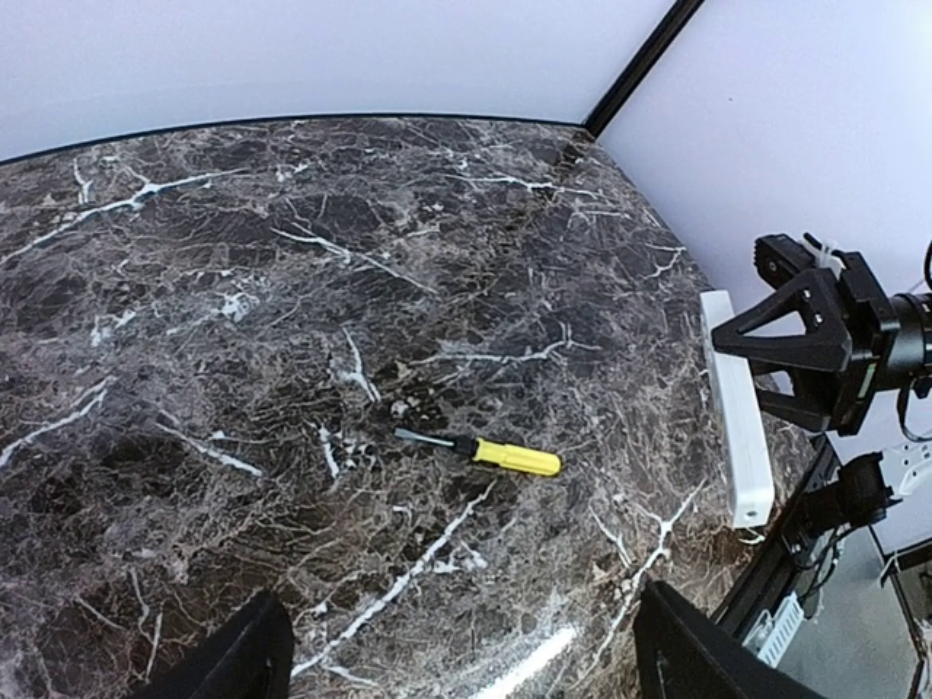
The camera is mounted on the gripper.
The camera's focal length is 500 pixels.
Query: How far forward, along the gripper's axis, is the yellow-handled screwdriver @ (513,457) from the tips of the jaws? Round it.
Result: About 27 centimeters, forward only.
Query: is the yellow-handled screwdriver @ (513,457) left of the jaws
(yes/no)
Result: No.
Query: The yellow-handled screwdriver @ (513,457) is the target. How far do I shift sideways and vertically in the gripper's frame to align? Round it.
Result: Move 4 centimeters right and 16 centimeters down.
